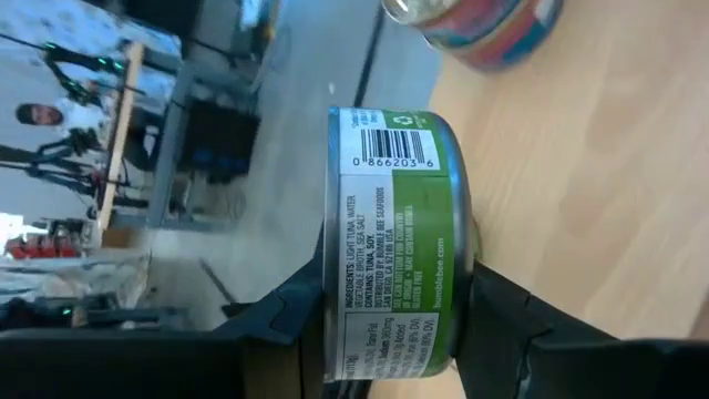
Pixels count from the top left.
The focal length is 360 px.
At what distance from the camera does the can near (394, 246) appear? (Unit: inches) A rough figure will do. The depth is 3 inches.
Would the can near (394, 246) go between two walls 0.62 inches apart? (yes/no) No
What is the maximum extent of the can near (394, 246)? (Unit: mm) I'd put the can near (394, 246) at 69 millimeters.
